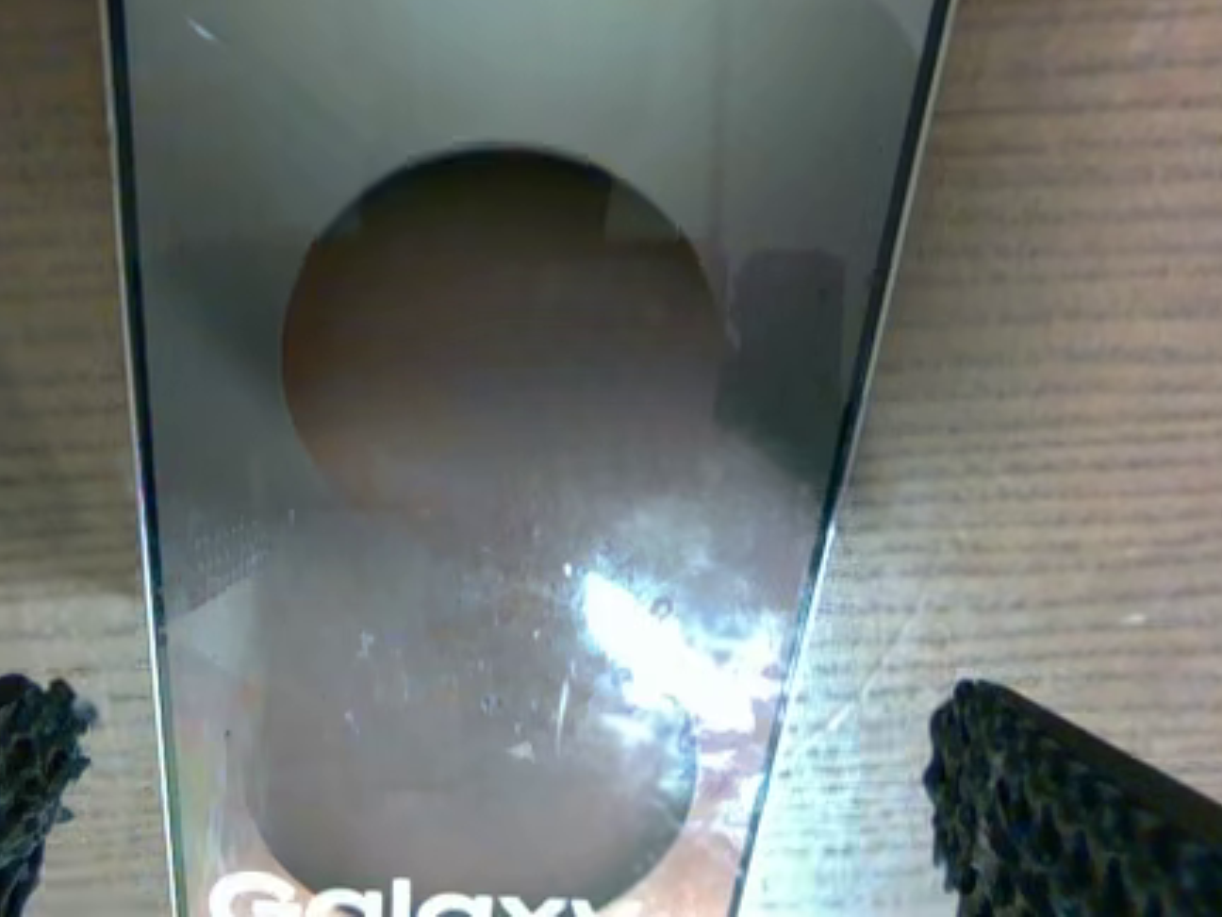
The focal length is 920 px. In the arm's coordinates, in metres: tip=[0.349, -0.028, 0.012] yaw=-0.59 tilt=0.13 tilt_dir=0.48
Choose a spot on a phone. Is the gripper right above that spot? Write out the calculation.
Phone: at (519, 128)
Spot straight below the gripper: (489, 640)
Gap right in the image ≈ 0.004 m
Gap up in the image ≈ 0.059 m
Image right, in the arm's axes = (cos(yaw), sin(yaw)) = (cos(-0.59), sin(-0.59)) = (0.831, -0.556)
Image up, in the arm's axes = (-sin(yaw), cos(yaw)) = (0.556, 0.831)
Move = gap right * image right + gap up * image up = 0.004 * (0.831, -0.556) + 0.059 * (0.556, 0.831) = (0.036, 0.047) m
Goal = tip + move = (0.349, -0.028) + (0.036, 0.047) = (0.385, 0.019) m
Distance to move = sqrt(0.036^2 + 0.047^2) = 0.059 m
Lined up (within 0.02 m)? 0.059 >= 0.02, so no
